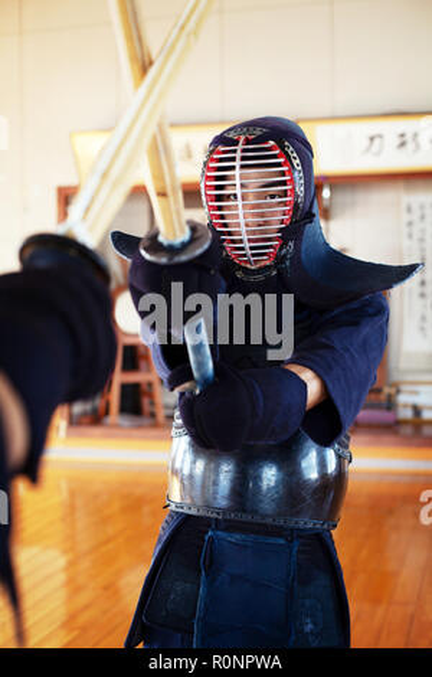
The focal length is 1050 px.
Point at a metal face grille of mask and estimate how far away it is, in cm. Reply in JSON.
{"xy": [249, 199], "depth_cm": 201.2}
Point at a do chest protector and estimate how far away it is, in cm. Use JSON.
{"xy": [259, 481], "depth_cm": 205.9}
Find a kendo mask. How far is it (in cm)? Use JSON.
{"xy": [275, 218], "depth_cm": 203.7}
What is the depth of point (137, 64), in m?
1.410
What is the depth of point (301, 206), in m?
2.061
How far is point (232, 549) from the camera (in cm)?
207.1
